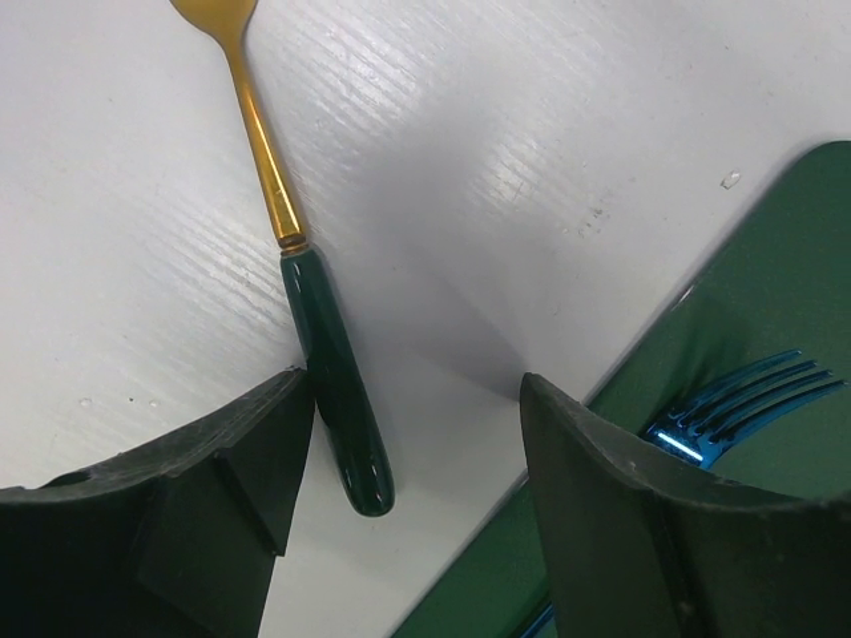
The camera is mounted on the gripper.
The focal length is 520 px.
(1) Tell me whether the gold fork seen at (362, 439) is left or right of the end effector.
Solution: left
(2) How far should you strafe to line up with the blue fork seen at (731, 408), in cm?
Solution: right 9.2 centimeters
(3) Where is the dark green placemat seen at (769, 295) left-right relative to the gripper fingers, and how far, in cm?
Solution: right 9.7 centimeters
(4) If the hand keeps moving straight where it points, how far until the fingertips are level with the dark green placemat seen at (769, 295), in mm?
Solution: 15 millimeters
